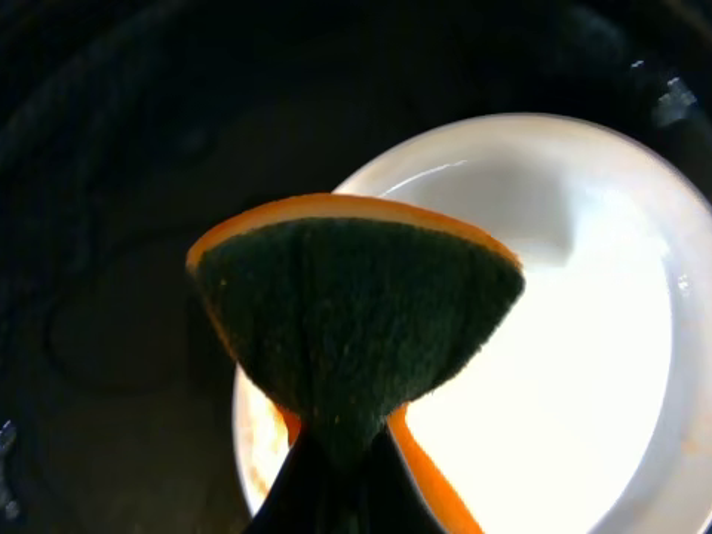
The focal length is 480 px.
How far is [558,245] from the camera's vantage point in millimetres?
180

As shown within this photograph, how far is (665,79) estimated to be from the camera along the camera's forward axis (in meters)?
0.18

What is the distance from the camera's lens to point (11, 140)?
144mm

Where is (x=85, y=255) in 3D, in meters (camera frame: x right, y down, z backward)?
(-0.088, -0.004, -0.154)

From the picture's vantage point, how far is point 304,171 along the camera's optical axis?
6.53 inches

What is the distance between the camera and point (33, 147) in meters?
0.15

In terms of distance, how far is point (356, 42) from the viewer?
6.50 inches

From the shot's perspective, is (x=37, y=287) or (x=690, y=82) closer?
(x=37, y=287)

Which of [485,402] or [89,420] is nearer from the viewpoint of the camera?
[89,420]

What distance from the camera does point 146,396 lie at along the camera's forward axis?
0.530ft

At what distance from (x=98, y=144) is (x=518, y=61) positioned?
0.487ft

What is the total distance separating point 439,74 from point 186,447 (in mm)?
158

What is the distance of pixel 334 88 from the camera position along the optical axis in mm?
165

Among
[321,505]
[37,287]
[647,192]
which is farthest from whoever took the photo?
[647,192]

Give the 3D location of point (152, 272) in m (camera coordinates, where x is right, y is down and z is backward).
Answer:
(-0.068, 0.002, -0.159)

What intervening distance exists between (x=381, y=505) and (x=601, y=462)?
165 millimetres

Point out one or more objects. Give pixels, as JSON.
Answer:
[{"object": "sponge", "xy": [355, 319]}]

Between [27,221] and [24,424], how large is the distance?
0.07m
